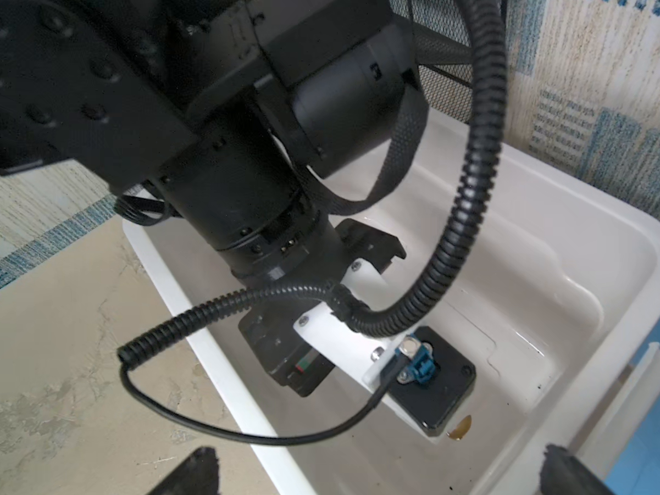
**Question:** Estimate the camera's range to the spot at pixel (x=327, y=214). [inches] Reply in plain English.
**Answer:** It's about 8.1 in away.

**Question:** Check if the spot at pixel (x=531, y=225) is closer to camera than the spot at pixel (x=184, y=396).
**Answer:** yes

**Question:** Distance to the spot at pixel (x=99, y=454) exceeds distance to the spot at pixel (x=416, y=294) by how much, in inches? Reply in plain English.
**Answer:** By about 10.8 in.

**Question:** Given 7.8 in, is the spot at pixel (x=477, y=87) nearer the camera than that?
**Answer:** yes

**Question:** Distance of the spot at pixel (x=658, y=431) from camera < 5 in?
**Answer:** no

